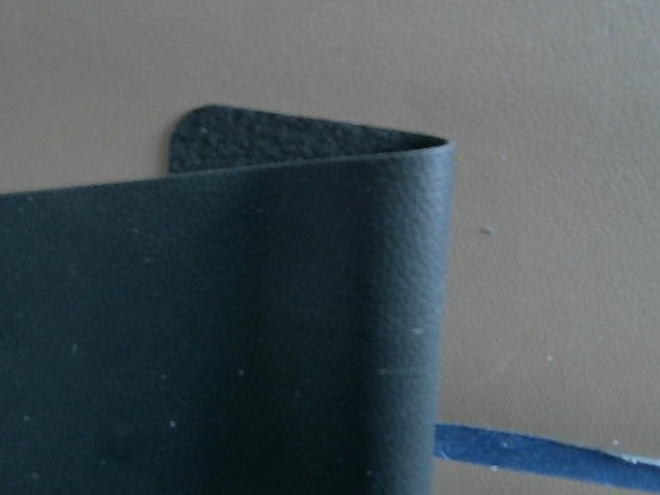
At what distance from the camera does point (581,123) appear? [meters]
0.122

Distance between point (42,63) and point (351,431) please
[meters]
0.109

If I'm looking through this camera, how far away is point (351,431)? [meters]
0.136

Compute the norm of the vector from point (309,223) to point (271,389). [meters]
0.042

For point (204,467) and point (309,223), which is farther from the camera?
point (204,467)

